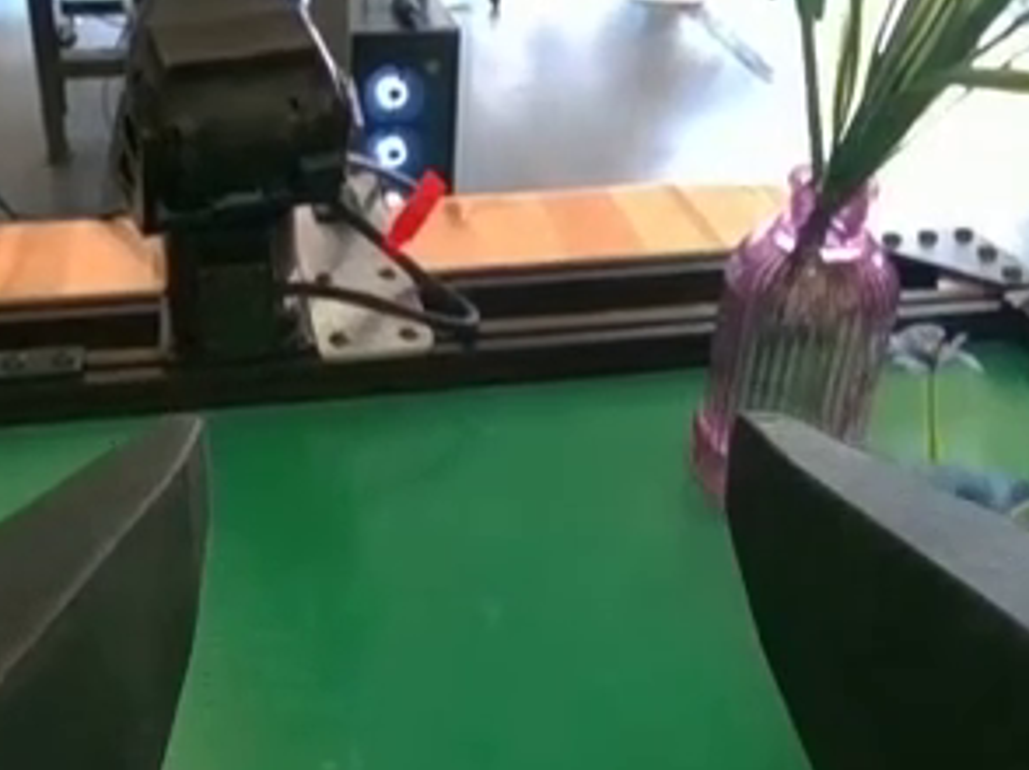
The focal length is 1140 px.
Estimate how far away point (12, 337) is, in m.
0.503
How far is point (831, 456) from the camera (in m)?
0.094
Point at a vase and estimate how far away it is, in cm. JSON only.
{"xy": [810, 288], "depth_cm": 39.1}
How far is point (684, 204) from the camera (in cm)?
65.3
